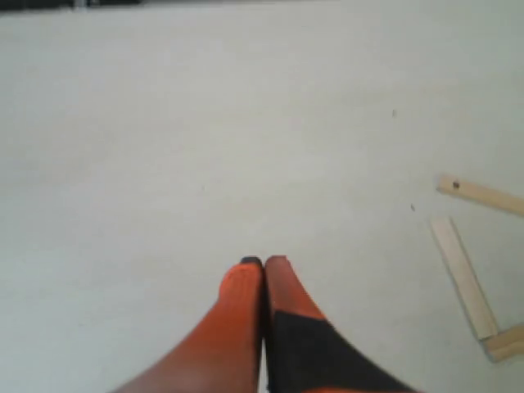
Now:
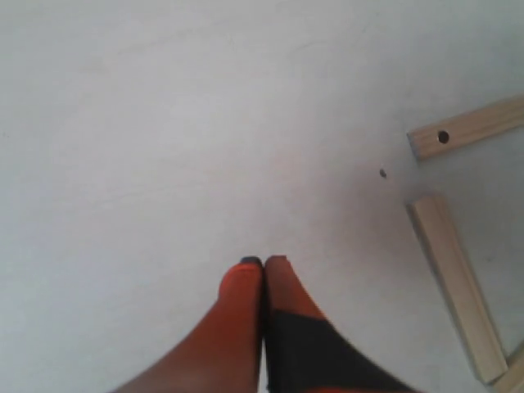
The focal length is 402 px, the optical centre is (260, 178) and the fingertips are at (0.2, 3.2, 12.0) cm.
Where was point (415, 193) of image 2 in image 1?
[435, 215]
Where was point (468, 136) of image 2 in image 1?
[473, 194]
